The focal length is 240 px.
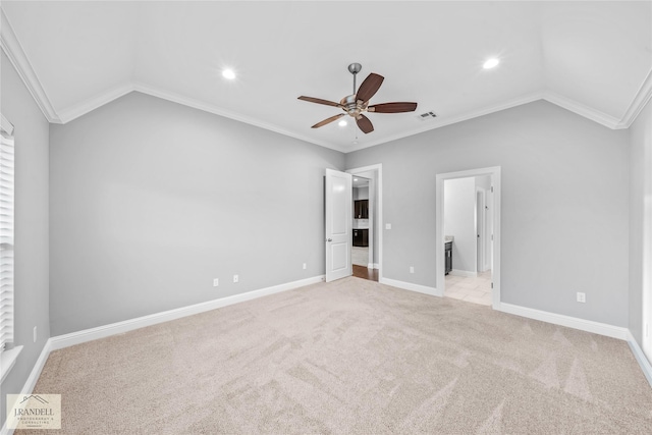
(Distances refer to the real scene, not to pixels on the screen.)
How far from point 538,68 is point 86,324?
5.40 metres

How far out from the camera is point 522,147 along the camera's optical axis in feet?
10.5

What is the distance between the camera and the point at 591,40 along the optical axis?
1815 mm

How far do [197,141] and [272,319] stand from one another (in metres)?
2.56

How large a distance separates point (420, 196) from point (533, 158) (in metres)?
1.56

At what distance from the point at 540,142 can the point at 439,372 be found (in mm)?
3028

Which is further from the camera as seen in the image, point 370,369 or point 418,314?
point 418,314

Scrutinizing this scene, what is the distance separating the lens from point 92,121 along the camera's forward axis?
2.58 m

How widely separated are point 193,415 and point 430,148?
4.39 metres

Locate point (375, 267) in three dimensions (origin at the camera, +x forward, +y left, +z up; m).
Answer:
(6.29, -1.27, -1.28)

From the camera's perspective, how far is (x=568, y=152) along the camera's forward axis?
289cm

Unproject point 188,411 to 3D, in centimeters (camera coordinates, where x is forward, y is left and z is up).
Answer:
(164, 92, -130)

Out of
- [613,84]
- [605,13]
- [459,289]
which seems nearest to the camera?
[605,13]

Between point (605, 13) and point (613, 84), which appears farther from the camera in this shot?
point (613, 84)

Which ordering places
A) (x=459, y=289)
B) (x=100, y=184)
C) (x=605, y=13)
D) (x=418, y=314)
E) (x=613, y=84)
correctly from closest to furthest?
(x=605, y=13)
(x=613, y=84)
(x=100, y=184)
(x=418, y=314)
(x=459, y=289)

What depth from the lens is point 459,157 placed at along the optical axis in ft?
12.4

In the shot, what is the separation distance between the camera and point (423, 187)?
13.8ft

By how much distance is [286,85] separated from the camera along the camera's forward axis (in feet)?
9.48

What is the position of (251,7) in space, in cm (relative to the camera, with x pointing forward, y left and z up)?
(181, 55, 155)

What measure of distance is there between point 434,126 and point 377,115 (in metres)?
1.05

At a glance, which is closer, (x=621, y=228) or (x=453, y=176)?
(x=621, y=228)

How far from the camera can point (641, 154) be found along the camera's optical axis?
2.25 m

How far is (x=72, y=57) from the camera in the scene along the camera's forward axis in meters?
1.89
